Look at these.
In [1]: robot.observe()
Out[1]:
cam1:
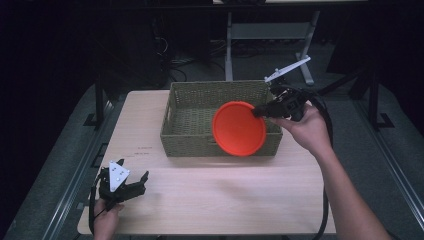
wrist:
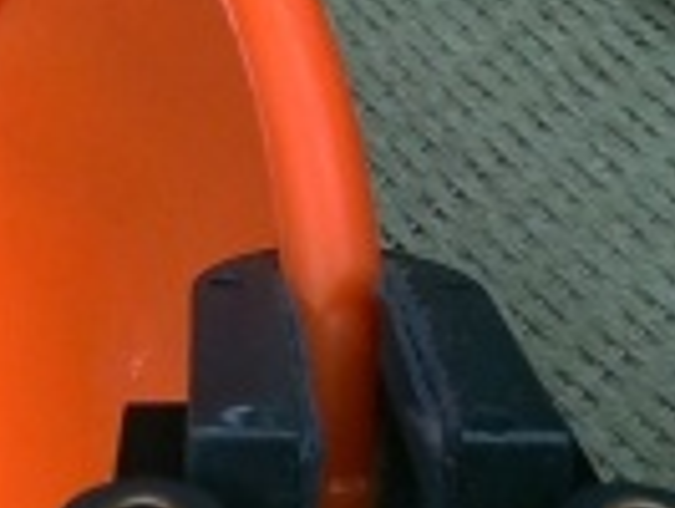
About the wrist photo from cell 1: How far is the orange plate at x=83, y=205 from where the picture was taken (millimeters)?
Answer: 207mm.
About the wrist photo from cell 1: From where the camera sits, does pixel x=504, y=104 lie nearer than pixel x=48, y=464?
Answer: No.
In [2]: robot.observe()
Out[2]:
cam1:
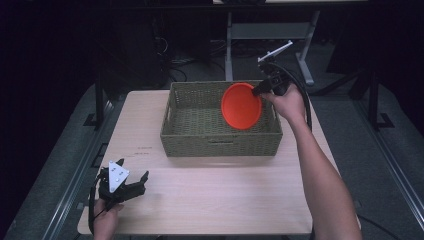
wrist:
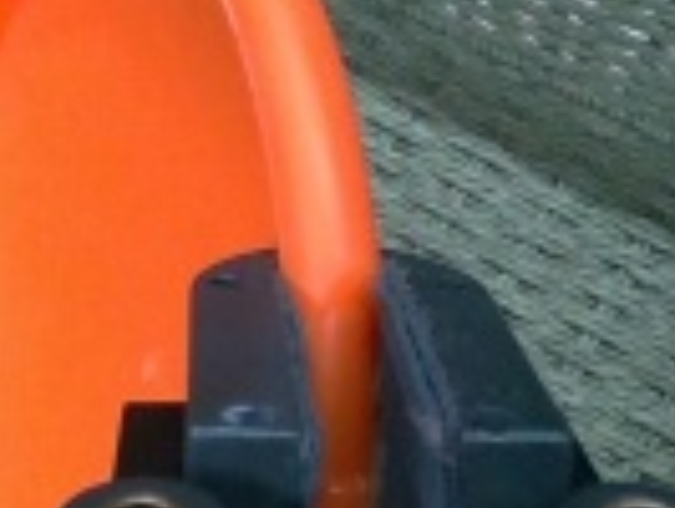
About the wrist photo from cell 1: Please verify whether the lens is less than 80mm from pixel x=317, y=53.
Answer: No.
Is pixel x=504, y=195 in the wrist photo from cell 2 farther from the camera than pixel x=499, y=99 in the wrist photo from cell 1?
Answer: No.
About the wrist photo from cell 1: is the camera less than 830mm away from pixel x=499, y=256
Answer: Yes.
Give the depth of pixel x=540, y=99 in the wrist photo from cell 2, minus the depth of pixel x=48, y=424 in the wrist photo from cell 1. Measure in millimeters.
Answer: 121mm.
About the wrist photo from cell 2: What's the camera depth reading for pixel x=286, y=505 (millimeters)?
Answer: 76mm.
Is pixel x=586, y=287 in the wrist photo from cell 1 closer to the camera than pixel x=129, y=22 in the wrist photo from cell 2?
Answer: No.
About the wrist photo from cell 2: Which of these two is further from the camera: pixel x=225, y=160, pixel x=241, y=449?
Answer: Pixel x=225, y=160.
